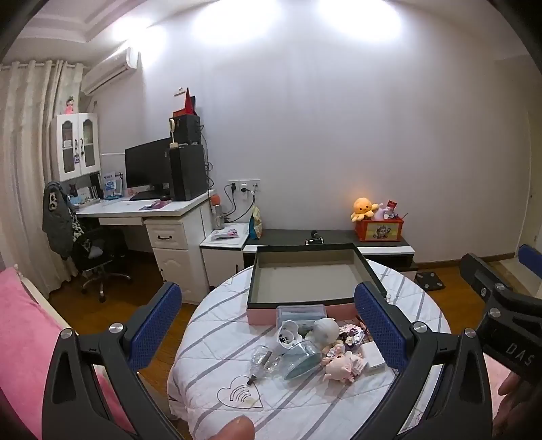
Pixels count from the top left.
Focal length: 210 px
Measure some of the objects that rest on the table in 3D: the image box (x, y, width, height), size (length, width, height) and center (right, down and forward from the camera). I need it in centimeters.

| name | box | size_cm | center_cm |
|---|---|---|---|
| pink plush toy | [322, 351, 45, 32] | [7.5, 4.5, 5.1] | [11.3, 22.2, 24.4] |
| clear plastic container | [278, 340, 44, 40] | [6.2, 3.7, 4.5] | [4.4, 21.9, 26.8] |

